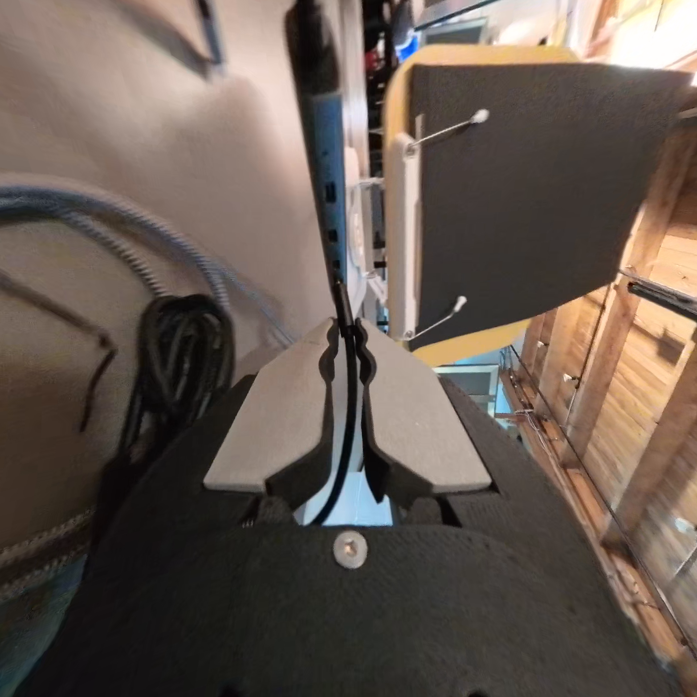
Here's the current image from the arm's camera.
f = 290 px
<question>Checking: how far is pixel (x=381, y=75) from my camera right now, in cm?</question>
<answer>I'd say 211.2 cm.</answer>
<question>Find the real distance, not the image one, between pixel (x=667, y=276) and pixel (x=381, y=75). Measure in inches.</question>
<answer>I get 141.2 in.</answer>
